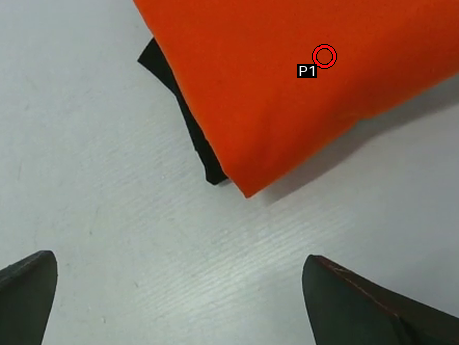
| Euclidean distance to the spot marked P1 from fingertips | 13.8 centimeters |
